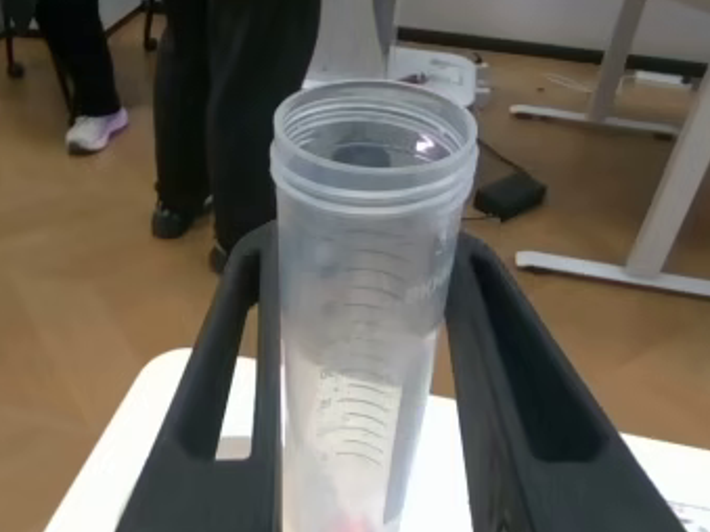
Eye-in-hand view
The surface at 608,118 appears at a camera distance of 2.5 meters.
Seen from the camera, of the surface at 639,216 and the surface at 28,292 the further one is the surface at 639,216.
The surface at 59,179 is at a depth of 1.9 meters.
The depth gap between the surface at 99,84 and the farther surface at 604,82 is 0.4 meters.
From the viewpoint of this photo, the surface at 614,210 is 2.0 meters away.
